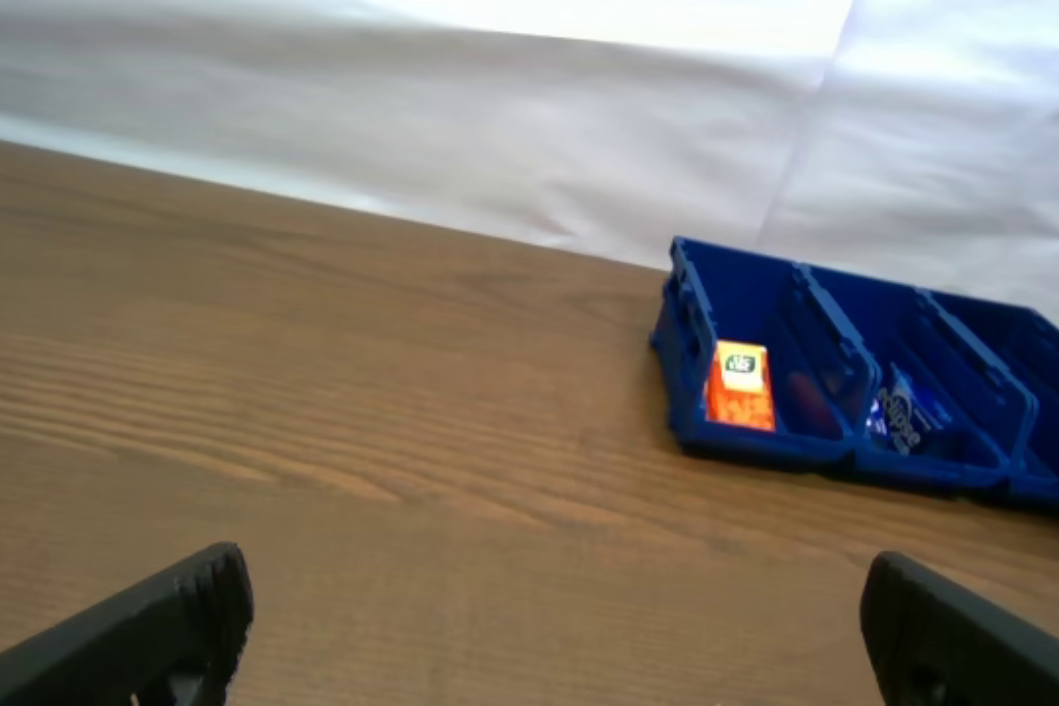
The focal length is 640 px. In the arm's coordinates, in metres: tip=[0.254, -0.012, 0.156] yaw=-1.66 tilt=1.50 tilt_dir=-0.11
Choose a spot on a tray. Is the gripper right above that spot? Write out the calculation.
Tray: pixel (754, 442)
Spot straight below the gripper: below the image
Gap right in the image ≈ 0.139 m
Gap up in the image ≈ 0.236 m
Image right, in the arm's axes = (cos(yaw), sin(yaw)) = (cos(-1.66), sin(-1.66)) = (-0.089, -0.996)
Image up, in the arm's axes = (-sin(yaw), cos(yaw)) = (0.996, -0.089)
Move = gap right × image right + gap up × image up = 0.139 × (-0.089, -0.996) + 0.236 × (0.996, -0.089) = (0.223, -0.159) m
Target = tip + move = (0.254, -0.012) + (0.223, -0.159) = (0.477, -0.171) m
Length of the move = √(0.223² + (-0.159)²) = 0.274 m
Lined up (within 0.02 m)? 0.274 ≥ 0.02, so no
